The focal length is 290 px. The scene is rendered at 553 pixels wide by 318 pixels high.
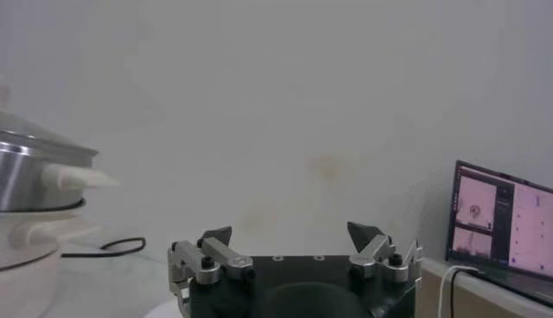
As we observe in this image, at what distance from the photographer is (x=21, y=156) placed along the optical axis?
267 millimetres

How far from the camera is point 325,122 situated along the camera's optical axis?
76.4 cm

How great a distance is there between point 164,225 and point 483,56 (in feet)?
3.364

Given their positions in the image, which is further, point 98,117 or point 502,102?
point 502,102

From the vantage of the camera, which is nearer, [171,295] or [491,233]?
[171,295]

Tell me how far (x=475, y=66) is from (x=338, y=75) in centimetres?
43.9

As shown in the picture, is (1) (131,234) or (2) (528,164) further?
(2) (528,164)

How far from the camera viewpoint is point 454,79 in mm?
834

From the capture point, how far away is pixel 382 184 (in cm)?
78.1

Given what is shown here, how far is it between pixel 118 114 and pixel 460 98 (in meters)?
0.942

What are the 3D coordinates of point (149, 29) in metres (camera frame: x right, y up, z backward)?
(-0.325, 0.339, -0.712)

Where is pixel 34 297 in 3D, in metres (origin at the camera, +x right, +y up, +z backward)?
(-0.279, -0.152, -0.322)

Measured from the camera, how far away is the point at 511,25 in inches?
34.34

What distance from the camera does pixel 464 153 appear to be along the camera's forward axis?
829 mm

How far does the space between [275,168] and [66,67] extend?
55.9cm

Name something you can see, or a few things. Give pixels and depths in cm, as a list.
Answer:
- laptop (501, 220): 70.9 cm

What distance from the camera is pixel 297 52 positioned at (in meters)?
0.764

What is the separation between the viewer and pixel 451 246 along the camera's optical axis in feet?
2.205
